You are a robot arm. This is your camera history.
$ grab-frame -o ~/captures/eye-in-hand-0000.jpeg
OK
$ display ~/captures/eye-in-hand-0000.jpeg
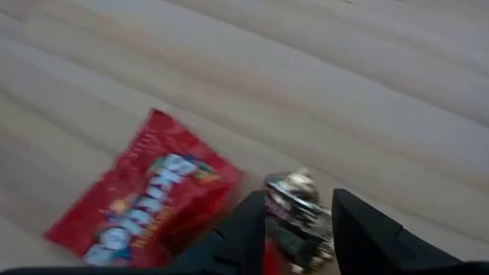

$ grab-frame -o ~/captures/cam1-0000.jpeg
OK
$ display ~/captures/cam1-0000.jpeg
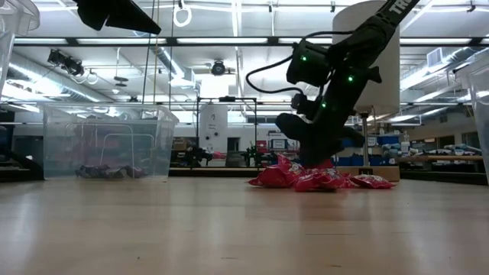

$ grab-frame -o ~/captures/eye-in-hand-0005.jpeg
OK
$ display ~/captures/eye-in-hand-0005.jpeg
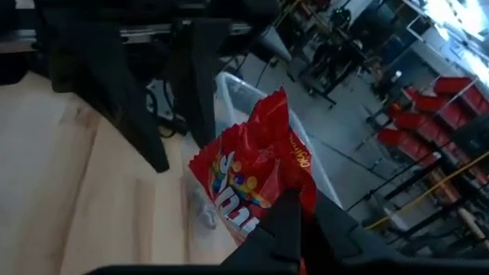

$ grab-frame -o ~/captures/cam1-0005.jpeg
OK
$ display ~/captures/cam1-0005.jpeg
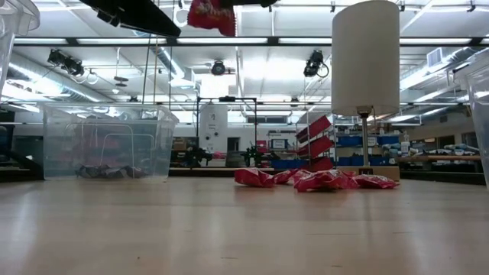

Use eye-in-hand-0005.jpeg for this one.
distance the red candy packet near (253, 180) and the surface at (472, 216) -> 275 centimeters
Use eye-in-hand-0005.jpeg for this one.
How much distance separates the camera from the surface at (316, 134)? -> 366 centimeters
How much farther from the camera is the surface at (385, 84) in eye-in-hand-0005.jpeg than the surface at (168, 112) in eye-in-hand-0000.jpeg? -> 476 centimeters
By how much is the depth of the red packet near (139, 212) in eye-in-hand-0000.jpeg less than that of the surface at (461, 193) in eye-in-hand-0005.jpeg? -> 253 centimeters
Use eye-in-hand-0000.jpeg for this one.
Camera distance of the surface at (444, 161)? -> 14 centimeters
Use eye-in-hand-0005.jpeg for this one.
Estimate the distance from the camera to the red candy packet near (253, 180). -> 11 centimeters
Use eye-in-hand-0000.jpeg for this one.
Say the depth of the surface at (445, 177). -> 13 centimeters
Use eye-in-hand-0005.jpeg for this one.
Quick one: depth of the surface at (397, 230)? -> 289 centimeters
